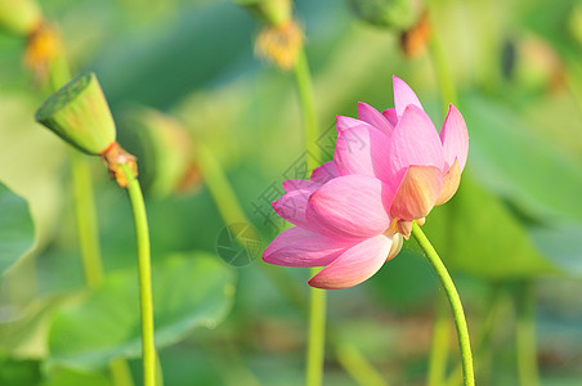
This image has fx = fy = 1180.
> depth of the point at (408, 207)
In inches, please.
32.3 in
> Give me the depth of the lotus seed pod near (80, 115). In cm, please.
89.8 cm
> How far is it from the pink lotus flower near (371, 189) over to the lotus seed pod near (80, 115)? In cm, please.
23.8 cm
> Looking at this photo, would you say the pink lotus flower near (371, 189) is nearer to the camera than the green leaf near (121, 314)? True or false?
true
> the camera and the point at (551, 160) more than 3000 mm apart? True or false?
false
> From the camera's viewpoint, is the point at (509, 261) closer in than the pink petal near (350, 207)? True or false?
false
